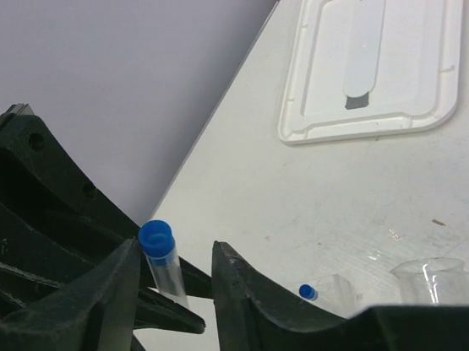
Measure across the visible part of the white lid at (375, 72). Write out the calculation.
Real span ~ 22.0 cm
Opposite edges: (289, 72), (458, 72)
Apparent span = 458 - 289 = 169 px
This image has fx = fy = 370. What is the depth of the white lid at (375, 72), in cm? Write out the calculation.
Distance from the camera = focal length * real span / apparent span = 370 * 22.0 / 169 = 48.2 cm
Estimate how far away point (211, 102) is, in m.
0.72
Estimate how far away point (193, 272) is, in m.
0.18
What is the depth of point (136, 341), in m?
0.58
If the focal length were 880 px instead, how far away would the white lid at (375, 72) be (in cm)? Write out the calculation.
Distance from the camera = focal length * real span / apparent span = 880 * 22.0 / 169 = 114.6 cm
